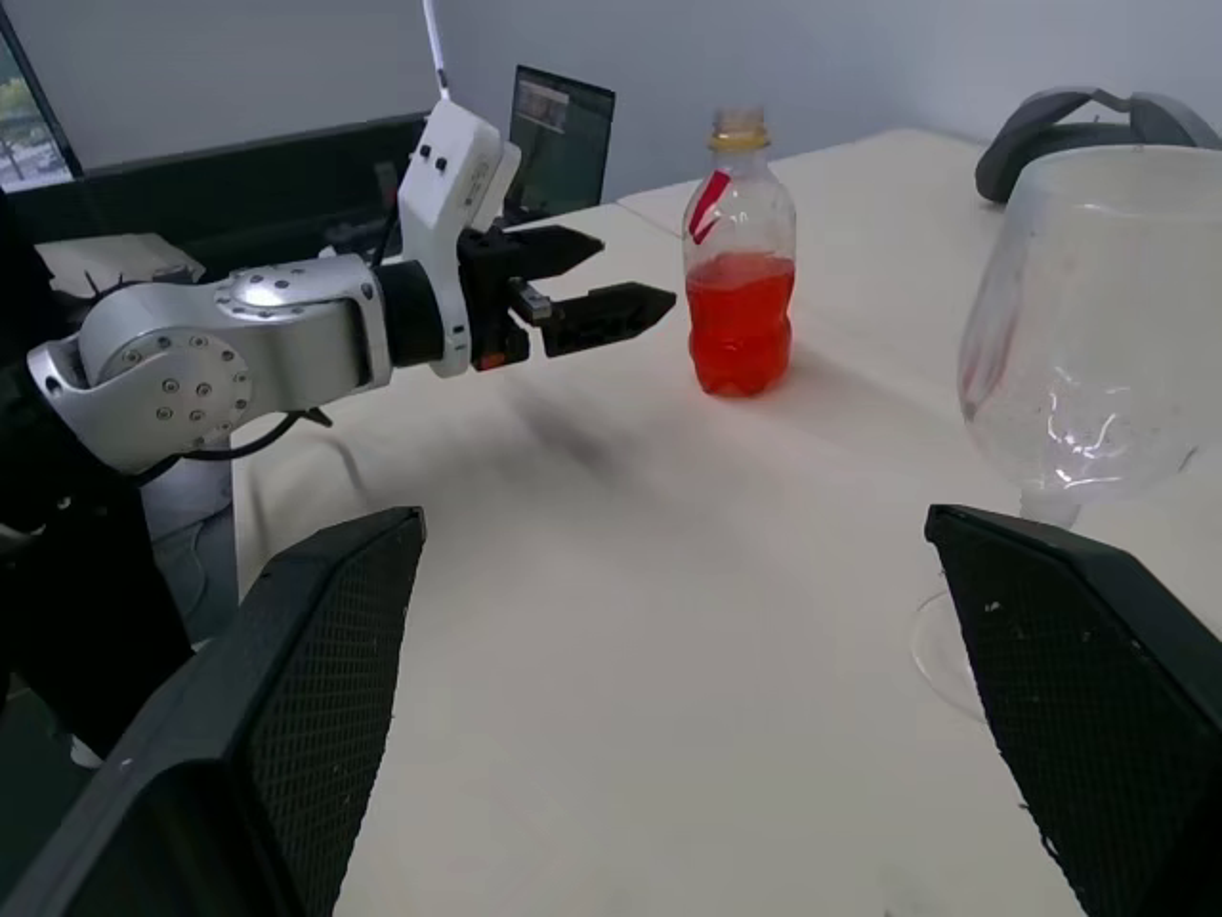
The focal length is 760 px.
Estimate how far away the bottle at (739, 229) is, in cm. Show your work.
Actual size ~ 15.7 cm
Opposite edges: (739, 109), (739, 394)
Size in pixels = 394 - 109 = 285 px
Depth = focal length * actual size / size in pixels = 760 * 15.7 / 285 = 41.9 cm
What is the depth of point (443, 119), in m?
0.344
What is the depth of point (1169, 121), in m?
0.566
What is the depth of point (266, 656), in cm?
6.3
